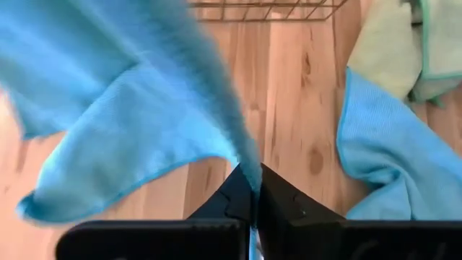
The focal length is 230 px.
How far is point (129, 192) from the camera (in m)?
0.240
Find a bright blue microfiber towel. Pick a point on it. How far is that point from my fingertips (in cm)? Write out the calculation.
Where the fingertips would meet: at (254, 173), depth ≈ 11.0 cm
Bright blue microfiber towel: at (395, 155), depth ≈ 24.6 cm
Forward = object depth − fingertip depth = 24.6 − 11.0 = 13.6 cm
Right of the fingertips ≈ 16.2 cm
Down from the fingertips ≈ 0.6 cm
Total distance = √(forward² + right² + down²) = √(13.6² + 16.2² + 0.6²) = 21.2 cm
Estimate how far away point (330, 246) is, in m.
0.040
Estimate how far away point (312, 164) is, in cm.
26.7
